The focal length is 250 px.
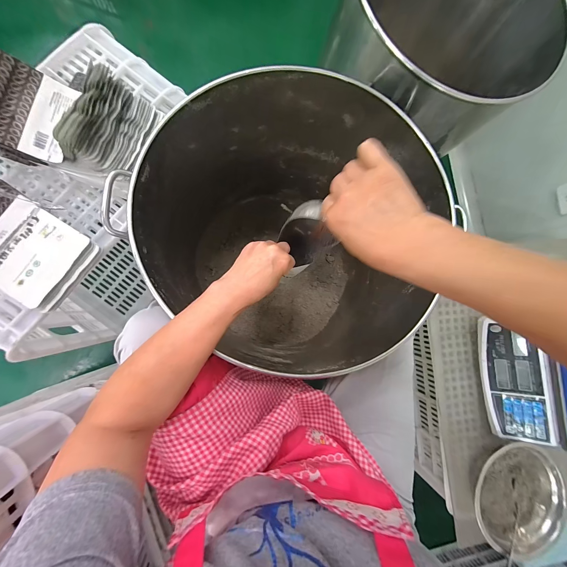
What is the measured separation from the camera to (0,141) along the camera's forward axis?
0.384 m

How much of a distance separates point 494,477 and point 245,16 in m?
1.742

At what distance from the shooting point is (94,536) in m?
0.183

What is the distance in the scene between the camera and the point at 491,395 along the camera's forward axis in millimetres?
568

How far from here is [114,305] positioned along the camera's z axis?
82.1 centimetres

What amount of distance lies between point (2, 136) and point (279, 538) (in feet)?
2.133

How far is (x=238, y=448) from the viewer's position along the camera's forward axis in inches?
14.57

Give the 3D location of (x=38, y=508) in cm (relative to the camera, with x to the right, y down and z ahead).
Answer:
(-19.6, 17.9, 19.8)

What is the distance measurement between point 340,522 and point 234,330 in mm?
507

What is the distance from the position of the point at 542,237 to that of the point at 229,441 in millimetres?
1112

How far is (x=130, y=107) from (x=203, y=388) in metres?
0.451

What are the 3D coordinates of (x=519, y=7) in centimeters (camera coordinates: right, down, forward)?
(56.0, -65.7, 59.1)

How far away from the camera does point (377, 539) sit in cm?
20.0

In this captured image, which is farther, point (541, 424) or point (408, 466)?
point (541, 424)

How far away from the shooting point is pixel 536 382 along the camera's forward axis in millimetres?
528

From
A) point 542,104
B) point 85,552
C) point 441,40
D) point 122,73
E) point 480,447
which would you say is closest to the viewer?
point 85,552

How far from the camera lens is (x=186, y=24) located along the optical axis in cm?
101.8

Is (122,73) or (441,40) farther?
(441,40)

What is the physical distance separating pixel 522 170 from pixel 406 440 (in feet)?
3.216

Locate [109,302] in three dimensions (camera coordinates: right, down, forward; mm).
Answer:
(-572, 64, 816)

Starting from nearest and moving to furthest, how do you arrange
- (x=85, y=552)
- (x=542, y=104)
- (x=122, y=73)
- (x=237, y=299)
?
1. (x=85, y=552)
2. (x=237, y=299)
3. (x=122, y=73)
4. (x=542, y=104)

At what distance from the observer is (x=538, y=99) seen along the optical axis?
77.9 centimetres

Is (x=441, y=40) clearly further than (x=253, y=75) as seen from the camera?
Yes
